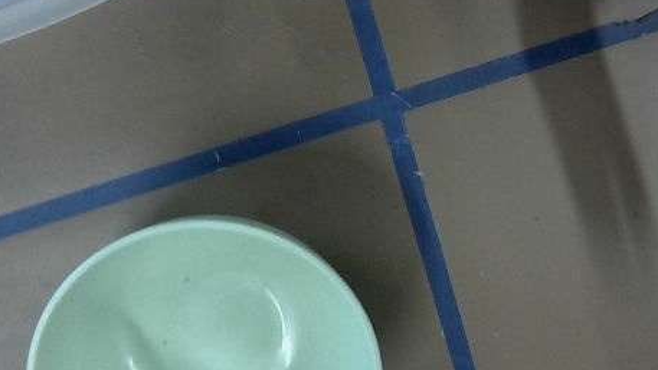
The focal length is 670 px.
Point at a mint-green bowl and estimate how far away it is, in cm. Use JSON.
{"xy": [216, 310], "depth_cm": 30.2}
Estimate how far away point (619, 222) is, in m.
0.312
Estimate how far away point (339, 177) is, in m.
0.299
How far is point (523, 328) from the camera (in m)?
0.321
